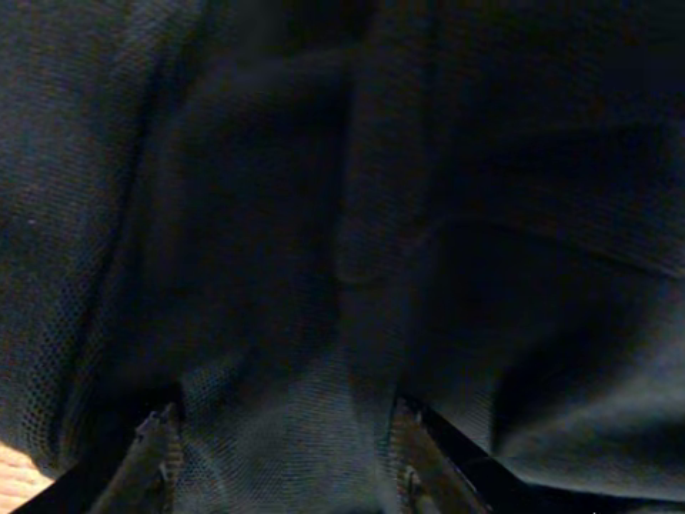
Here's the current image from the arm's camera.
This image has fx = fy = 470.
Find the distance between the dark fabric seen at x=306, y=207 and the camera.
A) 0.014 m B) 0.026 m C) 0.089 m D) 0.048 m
C)
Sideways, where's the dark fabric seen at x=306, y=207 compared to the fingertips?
Right: 0.005 m.
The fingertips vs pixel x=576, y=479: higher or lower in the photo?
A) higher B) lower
A)
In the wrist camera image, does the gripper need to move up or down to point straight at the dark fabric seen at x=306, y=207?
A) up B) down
A)
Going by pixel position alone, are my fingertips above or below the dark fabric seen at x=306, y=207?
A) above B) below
B)
